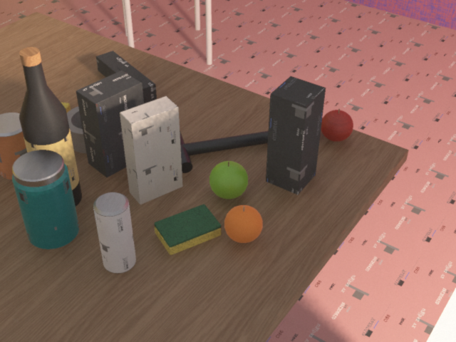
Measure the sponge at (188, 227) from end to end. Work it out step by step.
Physical span ≈ 10.1 cm
Edges: (159, 239), (214, 218)
Span in the image = √((214 - 159)² + (239 - 218)²) = 59 px
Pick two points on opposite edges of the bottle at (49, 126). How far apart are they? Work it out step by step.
Physical span ≈ 7.3 cm
Edges: (22, 132), (68, 123)
Span in the image = √((68 - 22)² + (132 - 123)²) = 47 px
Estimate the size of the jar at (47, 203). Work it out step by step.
Physical span ≈ 16.5 cm
Edges: (34, 151), (58, 247)
Span in the image = √((58 - 34)² + (247 - 151)²) = 99 px
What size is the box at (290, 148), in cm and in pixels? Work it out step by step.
Physical span ≈ 20.8 cm
Edges: (286, 190), (299, 79)
Span in the image = √((299 - 286)² + (190 - 79)²) = 112 px
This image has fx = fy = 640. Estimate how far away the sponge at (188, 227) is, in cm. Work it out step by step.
Distance from the camera = focal length × physical span / span in the image = 640 × 10.1 / 59 = 109.6 cm
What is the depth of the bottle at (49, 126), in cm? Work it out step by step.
Distance from the camera = focal length × physical span / span in the image = 640 × 7.3 / 47 = 99.4 cm
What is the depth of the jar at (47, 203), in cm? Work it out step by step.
Distance from the camera = focal length × physical span / span in the image = 640 × 16.5 / 99 = 106.7 cm
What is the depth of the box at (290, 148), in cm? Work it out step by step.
Distance from the camera = focal length × physical span / span in the image = 640 × 20.8 / 112 = 118.9 cm
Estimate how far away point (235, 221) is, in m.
1.05
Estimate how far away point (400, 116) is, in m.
2.88
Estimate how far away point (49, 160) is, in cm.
101.3
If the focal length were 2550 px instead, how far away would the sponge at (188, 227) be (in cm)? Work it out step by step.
Distance from the camera = focal length × physical span / span in the image = 2550 × 10.1 / 59 = 436.5 cm
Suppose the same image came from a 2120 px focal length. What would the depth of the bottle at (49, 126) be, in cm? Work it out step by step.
Distance from the camera = focal length × physical span / span in the image = 2120 × 7.3 / 47 = 329.3 cm
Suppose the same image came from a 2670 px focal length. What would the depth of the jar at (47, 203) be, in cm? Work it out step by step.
Distance from the camera = focal length × physical span / span in the image = 2670 × 16.5 / 99 = 445.0 cm
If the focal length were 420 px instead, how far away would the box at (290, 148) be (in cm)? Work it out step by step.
Distance from the camera = focal length × physical span / span in the image = 420 × 20.8 / 112 = 78.0 cm
